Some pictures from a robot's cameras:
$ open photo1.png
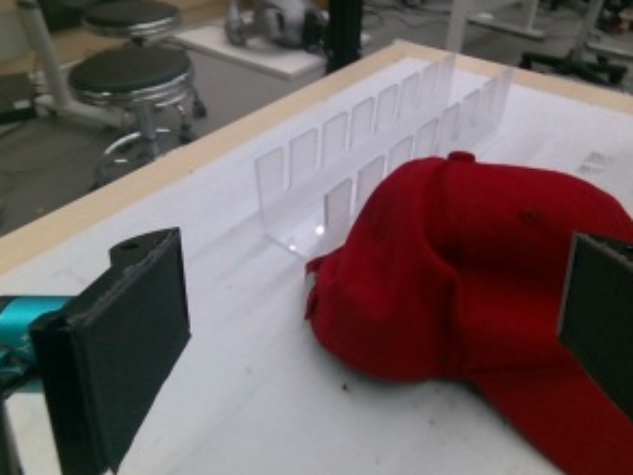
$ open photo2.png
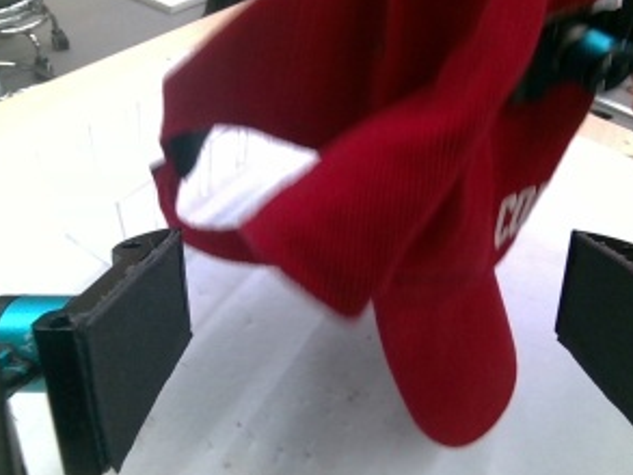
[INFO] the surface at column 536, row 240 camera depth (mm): 381
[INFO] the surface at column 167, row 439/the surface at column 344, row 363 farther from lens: surface at column 344, row 363
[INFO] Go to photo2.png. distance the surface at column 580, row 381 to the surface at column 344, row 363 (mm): 153
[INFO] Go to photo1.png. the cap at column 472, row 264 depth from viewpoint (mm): 244
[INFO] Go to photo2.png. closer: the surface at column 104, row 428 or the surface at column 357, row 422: surface at column 104, row 428
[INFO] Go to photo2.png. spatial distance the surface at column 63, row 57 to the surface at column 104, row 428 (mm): 1876
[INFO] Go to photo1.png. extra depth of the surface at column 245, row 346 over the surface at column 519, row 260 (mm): 45
